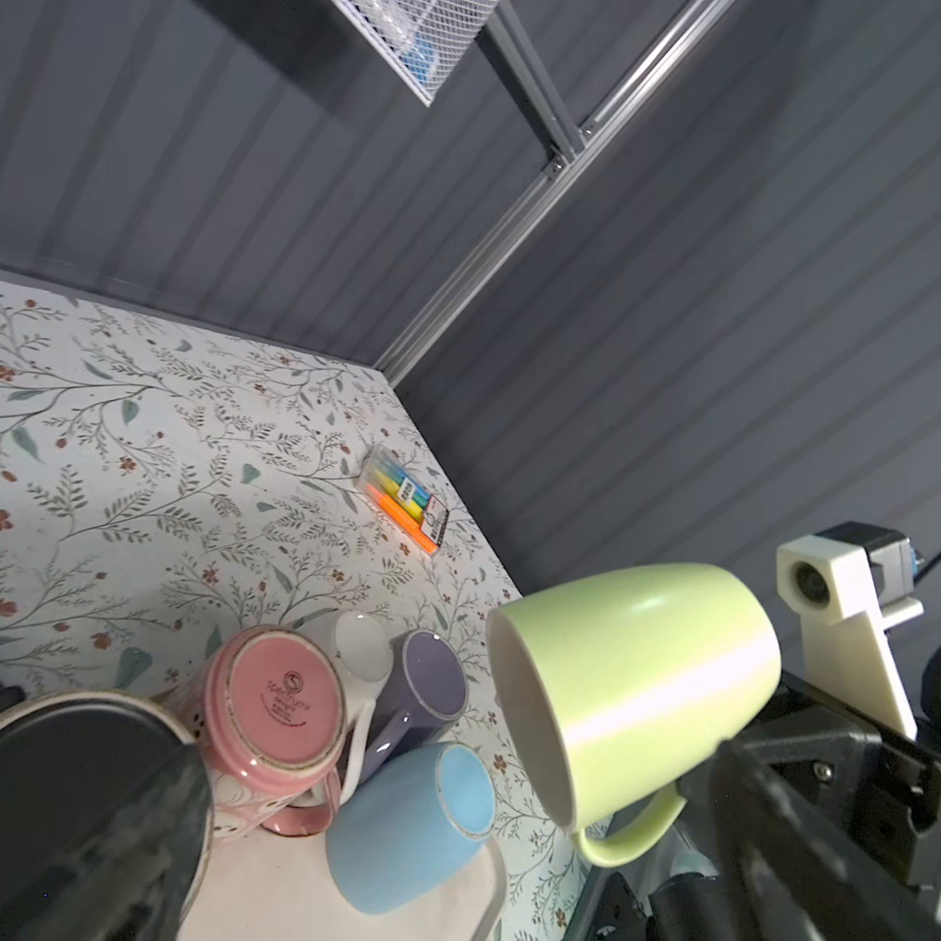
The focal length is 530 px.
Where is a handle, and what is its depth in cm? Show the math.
Location: (621, 848)
Endpoints: (582, 856), (685, 805)
Size in pixels = sqrt((685 - 582)^2 + (856 - 805)^2) = 115 px
True size ≈ 5.0 cm
Depth = focal length * true size / size in pixels = 530 * 5.0 / 115 = 23.0 cm
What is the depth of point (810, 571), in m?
0.250
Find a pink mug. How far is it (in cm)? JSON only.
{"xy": [265, 703], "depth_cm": 27.8}
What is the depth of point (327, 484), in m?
0.629
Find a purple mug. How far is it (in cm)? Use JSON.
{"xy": [422, 700], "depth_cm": 39.9}
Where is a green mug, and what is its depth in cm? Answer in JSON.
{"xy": [637, 658], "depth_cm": 19.3}
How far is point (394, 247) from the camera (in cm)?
76.0
